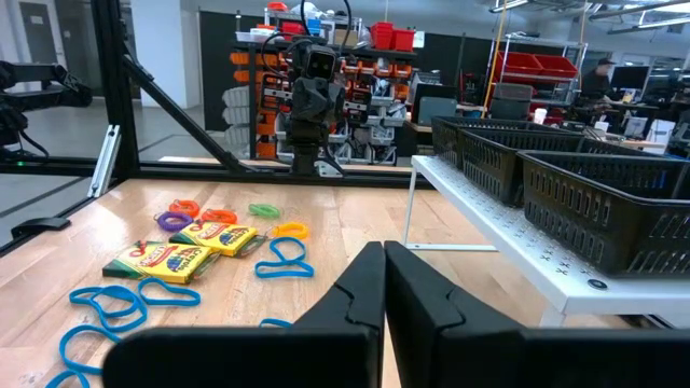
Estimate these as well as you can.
Q1. Left or right of the claw is the box near (219,236)?
A1. Left

Q2. would 10 centimetres of forward travel leave the gripper short of the box near (219,236)
A2. Yep

